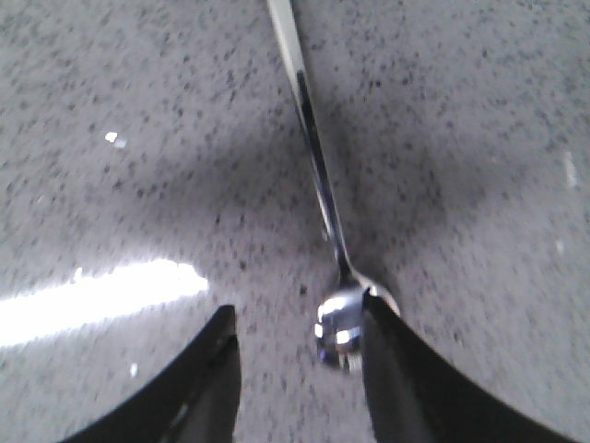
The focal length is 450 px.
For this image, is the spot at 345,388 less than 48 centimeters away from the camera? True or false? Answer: true
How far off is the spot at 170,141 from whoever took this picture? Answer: 17.3 centimeters
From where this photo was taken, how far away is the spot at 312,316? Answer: 18.9 centimeters
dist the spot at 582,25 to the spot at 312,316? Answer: 16.2 centimeters
